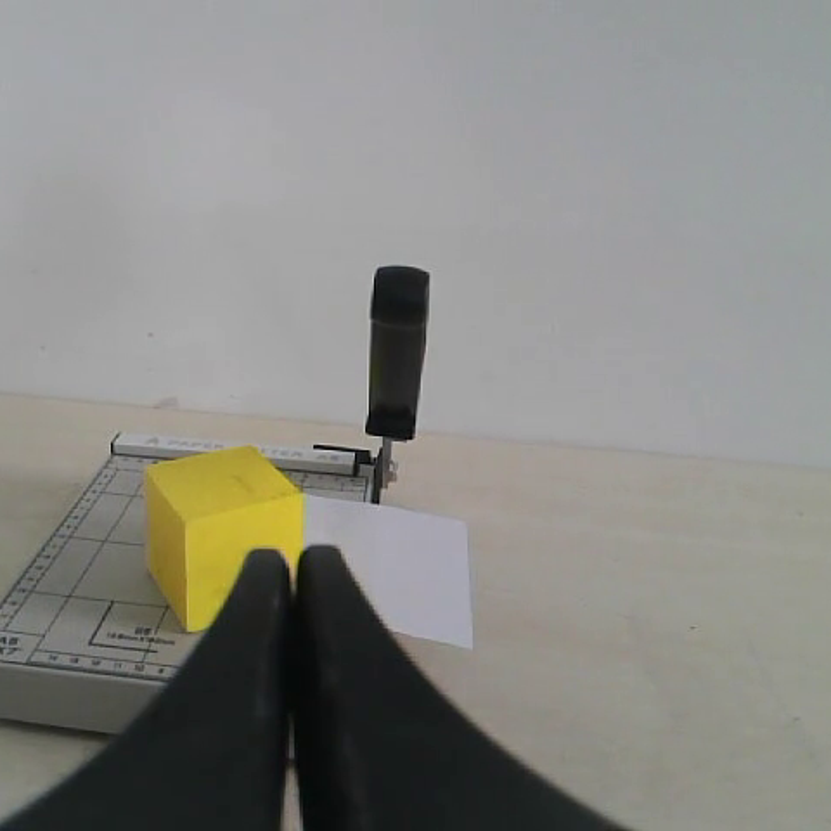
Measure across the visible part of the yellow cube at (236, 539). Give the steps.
Physical size ≈ 7.9 cm
Endpoints: (148, 539), (302, 539)
Apparent size = 302 − 148 = 154 px
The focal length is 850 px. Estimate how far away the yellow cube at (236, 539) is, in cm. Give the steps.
Distance = focal length × physical size ÷ apparent size = 850 × 7.9 ÷ 154 = 43.6 cm
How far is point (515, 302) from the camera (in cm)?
65.3
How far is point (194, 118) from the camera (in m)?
0.643
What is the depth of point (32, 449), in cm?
66.3
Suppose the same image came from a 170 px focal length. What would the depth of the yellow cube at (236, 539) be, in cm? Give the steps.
Distance = focal length × physical size ÷ apparent size = 170 × 7.9 ÷ 154 = 8.7 cm
